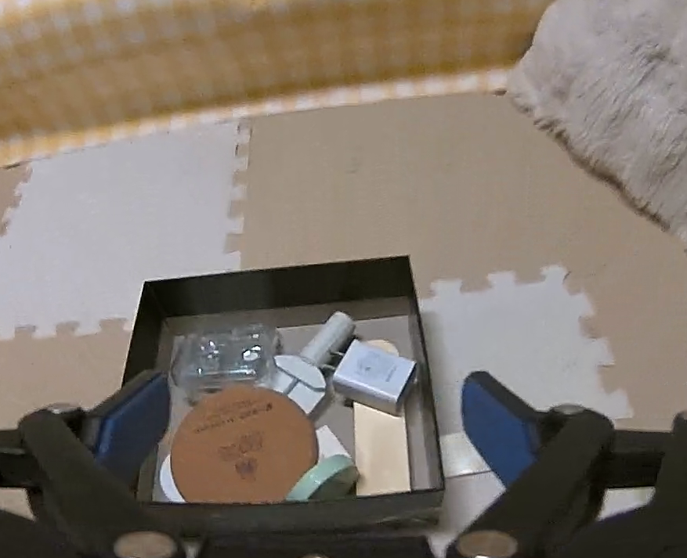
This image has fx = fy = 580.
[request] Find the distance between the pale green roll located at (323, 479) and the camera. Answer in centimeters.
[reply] 32.0 centimeters
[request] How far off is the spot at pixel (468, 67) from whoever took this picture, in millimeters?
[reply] 646 millimeters
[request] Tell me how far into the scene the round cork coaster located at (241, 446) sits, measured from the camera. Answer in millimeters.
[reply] 362 millimeters
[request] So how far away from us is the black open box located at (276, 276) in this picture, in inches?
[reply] 16.4 inches
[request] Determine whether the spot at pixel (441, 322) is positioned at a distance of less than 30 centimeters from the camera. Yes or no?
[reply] no
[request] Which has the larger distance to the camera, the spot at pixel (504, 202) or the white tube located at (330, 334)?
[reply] the spot at pixel (504, 202)
